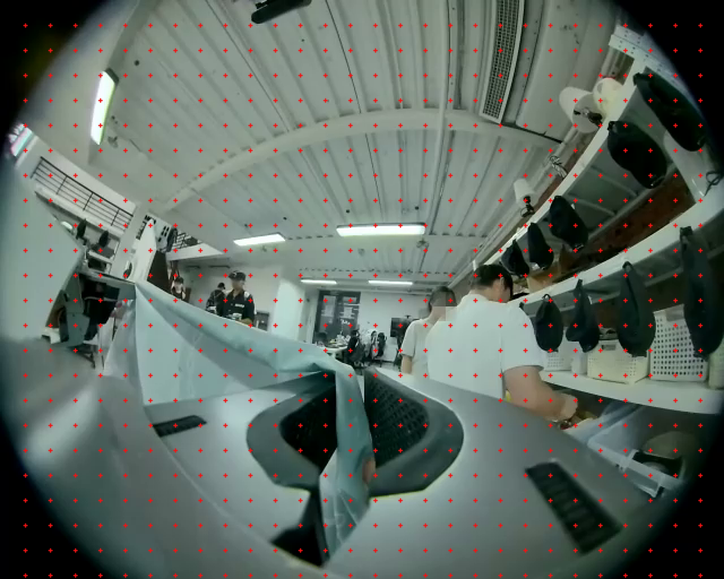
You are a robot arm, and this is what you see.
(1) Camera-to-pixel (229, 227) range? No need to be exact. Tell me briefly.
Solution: The distance between the lens and pixel (229, 227) is 10ft.
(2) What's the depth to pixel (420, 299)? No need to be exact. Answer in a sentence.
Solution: From where the picture was taken, pixel (420, 299) is about 17ft away.
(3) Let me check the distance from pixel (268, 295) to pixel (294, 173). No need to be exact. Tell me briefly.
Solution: Straight-line distance, pixel (268, 295) to pixel (294, 173): 12ft.
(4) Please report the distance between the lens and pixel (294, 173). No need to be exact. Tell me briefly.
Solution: The depth of pixel (294, 173) is 6ft.
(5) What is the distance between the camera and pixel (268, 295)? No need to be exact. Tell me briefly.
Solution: The depth at pixel (268, 295) is 15ft.
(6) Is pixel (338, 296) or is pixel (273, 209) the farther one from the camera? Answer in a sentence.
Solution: Comparing pixel (273, 209) and pixel (338, 296), the more distant object is pixel (338, 296).
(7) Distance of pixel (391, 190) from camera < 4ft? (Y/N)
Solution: N.
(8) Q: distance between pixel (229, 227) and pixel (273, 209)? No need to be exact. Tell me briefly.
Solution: The Euclidean distance from pixel (229, 227) to pixel (273, 209) measures 5ft.
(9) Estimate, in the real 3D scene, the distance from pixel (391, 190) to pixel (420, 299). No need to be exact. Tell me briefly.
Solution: The distance of pixel (391, 190) from pixel (420, 299) is about 12ft.
